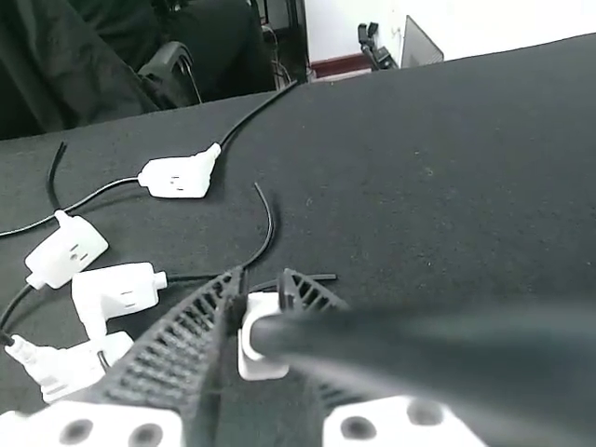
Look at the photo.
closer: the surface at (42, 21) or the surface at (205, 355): the surface at (205, 355)
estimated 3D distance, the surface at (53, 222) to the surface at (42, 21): 10 in
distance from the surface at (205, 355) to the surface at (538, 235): 10 in
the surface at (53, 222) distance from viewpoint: 14 in
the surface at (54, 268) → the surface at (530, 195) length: 13 in
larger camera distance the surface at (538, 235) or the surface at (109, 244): the surface at (109, 244)
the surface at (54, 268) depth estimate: 12 in
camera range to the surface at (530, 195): 11 in
